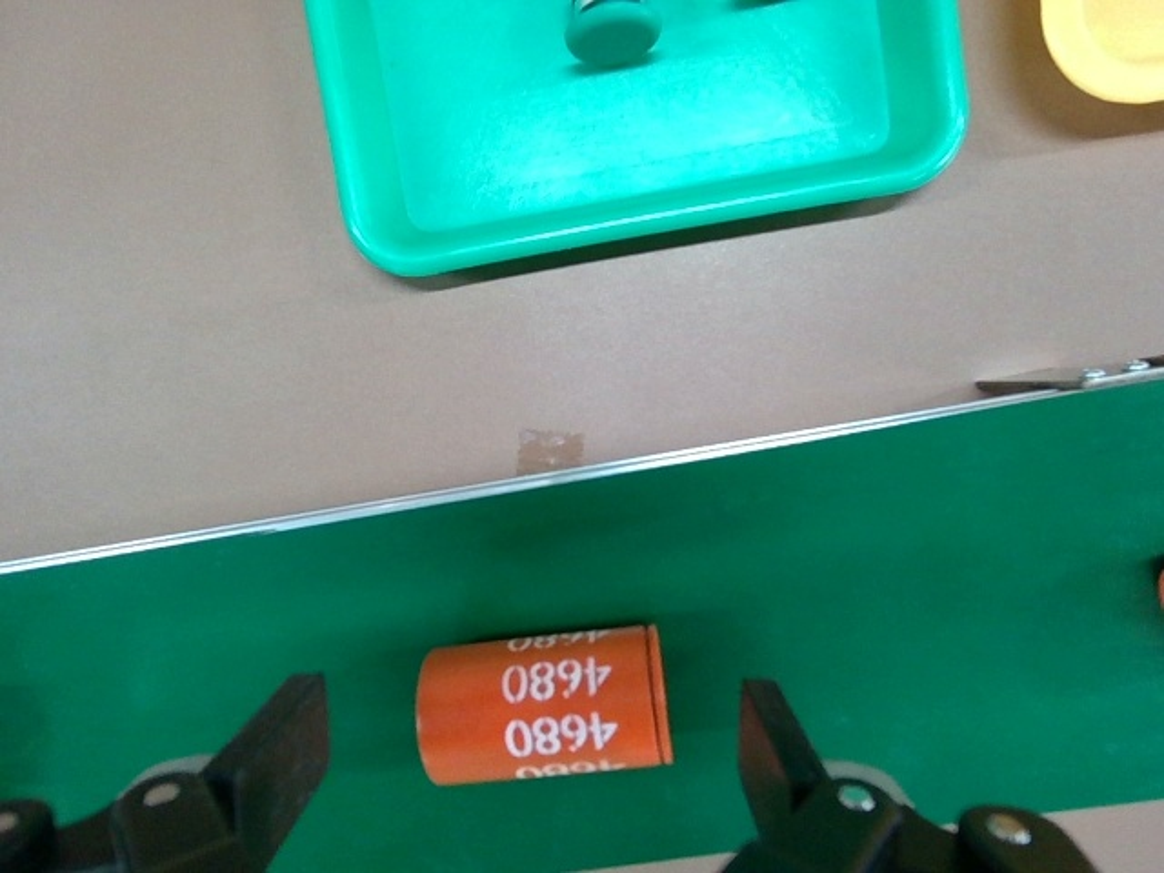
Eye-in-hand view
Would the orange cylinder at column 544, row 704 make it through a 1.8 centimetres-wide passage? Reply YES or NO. NO.
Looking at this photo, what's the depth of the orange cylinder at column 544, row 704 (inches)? Approximately 8.7 inches.
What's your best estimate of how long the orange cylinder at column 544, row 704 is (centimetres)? Approximately 8.0 centimetres.
